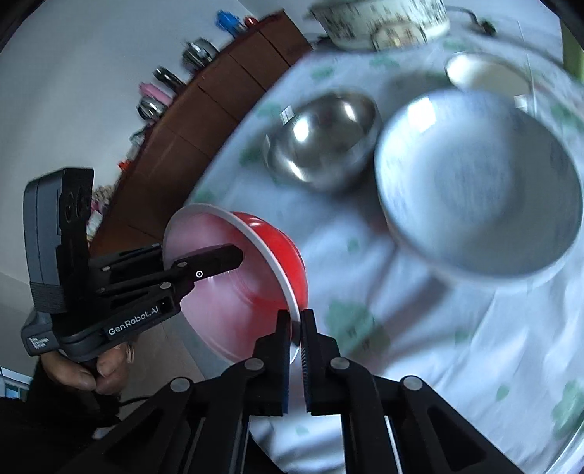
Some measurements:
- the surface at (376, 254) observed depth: 20 cm
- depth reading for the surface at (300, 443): 15 cm
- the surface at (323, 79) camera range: 36 cm
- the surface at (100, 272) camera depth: 13 cm
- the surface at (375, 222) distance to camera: 21 cm
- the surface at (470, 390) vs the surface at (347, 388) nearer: The surface at (347, 388)
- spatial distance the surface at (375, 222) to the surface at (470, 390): 17 cm
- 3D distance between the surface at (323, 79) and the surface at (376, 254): 34 cm
